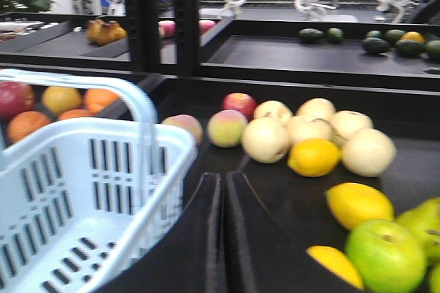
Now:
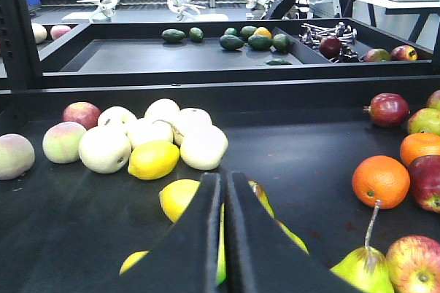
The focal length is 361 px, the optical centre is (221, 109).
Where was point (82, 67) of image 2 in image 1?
[227, 60]
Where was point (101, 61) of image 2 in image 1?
[243, 56]
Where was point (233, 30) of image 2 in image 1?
[378, 33]
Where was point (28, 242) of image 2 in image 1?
hidden
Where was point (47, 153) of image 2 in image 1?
[211, 136]
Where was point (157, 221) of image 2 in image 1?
[322, 220]
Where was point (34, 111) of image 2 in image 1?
[194, 97]
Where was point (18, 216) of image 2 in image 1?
[193, 188]
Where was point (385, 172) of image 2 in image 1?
out of view
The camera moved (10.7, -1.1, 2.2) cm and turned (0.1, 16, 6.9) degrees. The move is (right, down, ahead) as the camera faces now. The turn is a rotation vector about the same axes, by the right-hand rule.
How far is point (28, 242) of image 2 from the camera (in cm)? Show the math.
Match in image 1: hidden, so can't triangulate
Depth ≈ 49.4 cm
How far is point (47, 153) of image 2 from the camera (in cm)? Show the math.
Match in image 1: (211, 136)
Lens distortion: small
Corrected for the turn = (211, 136) rotated by (-0.1, -16, -6.9) degrees = (110, 145)
Disparity in x = 110 - 47 = 63 px
Pixels from centre = 110 - 221 = -111 px
Depth = (focal length * move right - pixels from centre * move ahead) / disparity = (361 * 10.7 - (-111) * 2.2) / 63 = (3862.7 - (-244.2)) / 63 = 4106.9 / 63 = 65.2 cm
